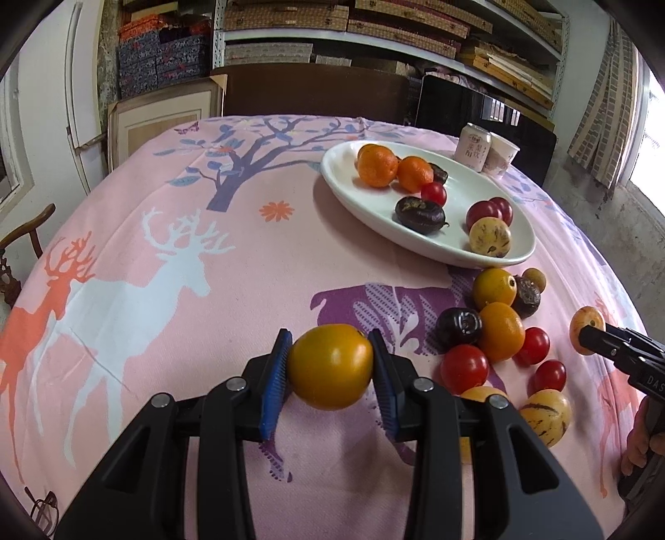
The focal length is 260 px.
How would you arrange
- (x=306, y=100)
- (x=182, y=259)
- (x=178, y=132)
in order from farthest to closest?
1. (x=306, y=100)
2. (x=178, y=132)
3. (x=182, y=259)

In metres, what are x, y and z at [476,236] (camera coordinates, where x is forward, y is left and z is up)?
(0.194, -0.128, 0.033)

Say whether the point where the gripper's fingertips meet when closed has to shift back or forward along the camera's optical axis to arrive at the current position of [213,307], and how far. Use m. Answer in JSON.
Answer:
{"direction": "forward", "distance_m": 0.021}

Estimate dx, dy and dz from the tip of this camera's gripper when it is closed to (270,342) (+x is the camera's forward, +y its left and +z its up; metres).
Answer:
(0.011, 0.033, -0.005)

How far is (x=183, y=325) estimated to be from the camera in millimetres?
138

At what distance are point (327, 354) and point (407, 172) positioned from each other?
0.755 ft

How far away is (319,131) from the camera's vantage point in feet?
1.381

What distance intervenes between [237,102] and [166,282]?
42.08 inches

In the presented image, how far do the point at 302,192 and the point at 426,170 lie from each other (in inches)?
5.44

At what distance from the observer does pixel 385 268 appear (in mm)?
195

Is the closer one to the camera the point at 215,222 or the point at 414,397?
the point at 414,397

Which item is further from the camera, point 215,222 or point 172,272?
point 215,222

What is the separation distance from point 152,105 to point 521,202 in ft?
4.459

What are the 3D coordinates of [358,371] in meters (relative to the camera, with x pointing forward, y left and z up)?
(0.094, -0.012, -0.038)

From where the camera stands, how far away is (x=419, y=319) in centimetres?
16.6

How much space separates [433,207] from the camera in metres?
0.214

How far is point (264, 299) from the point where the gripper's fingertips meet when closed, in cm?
5.6

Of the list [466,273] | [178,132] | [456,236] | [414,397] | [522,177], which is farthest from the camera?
[522,177]

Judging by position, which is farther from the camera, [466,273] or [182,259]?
[466,273]

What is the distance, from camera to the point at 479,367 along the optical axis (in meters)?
0.117

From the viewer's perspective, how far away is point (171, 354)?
0.123 m

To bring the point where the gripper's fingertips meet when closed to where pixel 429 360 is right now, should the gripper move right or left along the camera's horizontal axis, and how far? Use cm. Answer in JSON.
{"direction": "right", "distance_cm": 6.3}

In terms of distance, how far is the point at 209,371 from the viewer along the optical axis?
122 mm

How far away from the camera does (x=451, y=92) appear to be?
82.4 cm

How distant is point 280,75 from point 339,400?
1175 mm

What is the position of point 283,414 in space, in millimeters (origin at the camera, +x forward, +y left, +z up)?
(114, 23, -71)

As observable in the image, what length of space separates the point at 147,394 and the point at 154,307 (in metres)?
0.061
